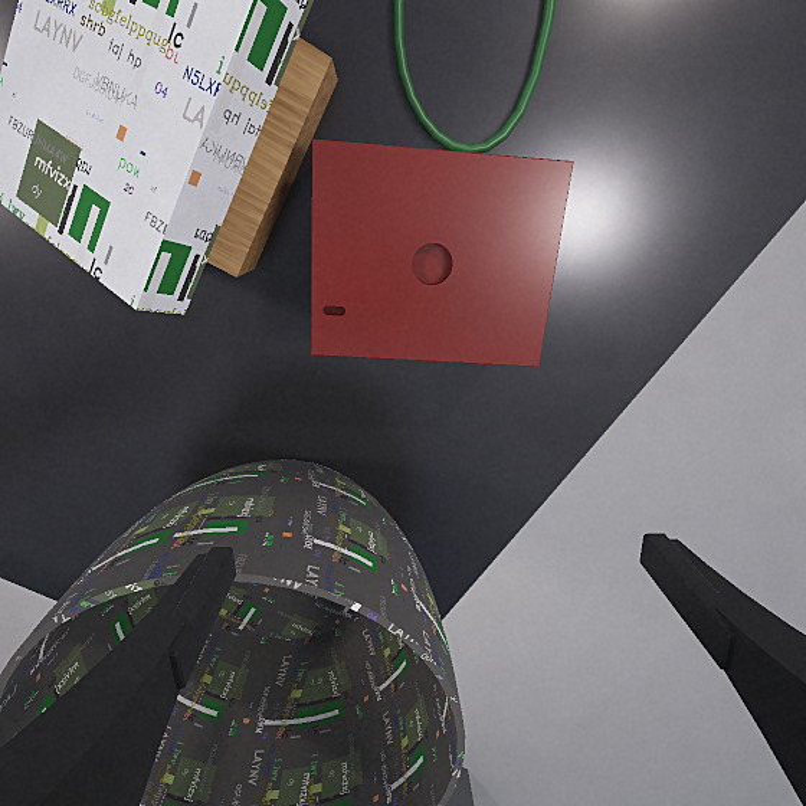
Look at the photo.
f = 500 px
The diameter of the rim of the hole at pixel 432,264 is 2.1 cm.
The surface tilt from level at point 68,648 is 85°.
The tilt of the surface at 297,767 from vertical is 6°.
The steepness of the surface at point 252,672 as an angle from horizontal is 72°.
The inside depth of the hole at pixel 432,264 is 0.6 cm.
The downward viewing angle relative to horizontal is 69°.
